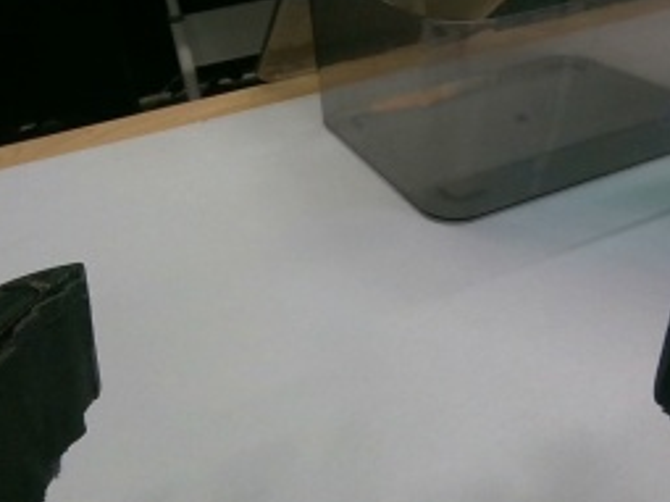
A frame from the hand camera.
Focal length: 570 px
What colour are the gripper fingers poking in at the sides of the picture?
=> They are a very dark, nearly black colour.
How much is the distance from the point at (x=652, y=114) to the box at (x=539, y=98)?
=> 3.2 inches
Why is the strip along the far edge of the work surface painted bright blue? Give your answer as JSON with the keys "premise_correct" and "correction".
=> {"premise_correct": false, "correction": "The strip along the far edge isn't bright blue; it is a light brown, wood-like colour."}
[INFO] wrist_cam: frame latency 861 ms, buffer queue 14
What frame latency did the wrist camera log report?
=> The log reported a frame latency of 861 ms.
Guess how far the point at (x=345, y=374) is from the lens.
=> 8.6 inches
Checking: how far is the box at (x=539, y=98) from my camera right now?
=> 10.5 inches
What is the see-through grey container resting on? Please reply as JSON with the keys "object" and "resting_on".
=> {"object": "see-through grey container", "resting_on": "white tabletop"}
